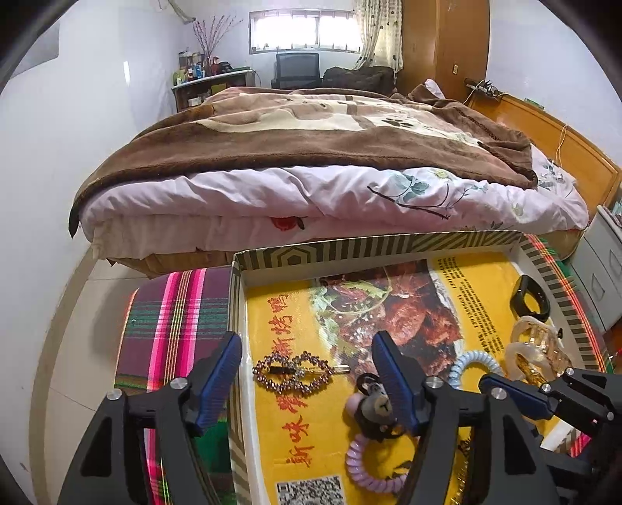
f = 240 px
> Which has the lower depth value, the surface at (x=250, y=357) or the surface at (x=188, y=400)?
The surface at (x=188, y=400) is closer to the camera.
> Estimate the distance between the camera and the surface at (x=184, y=405).
About 0.065 metres from the camera.
> What is the depth value of the surface at (x=501, y=267)?
I'd say 0.208 metres.
> By what amount is the surface at (x=134, y=106) deeper than the surface at (x=378, y=390)?
That's about 0.910 metres.
> Camera distance of the surface at (x=232, y=415)?
0.104 metres.
> How far is the surface at (x=250, y=357) from the surface at (x=501, y=267)?
I get 0.274 metres.
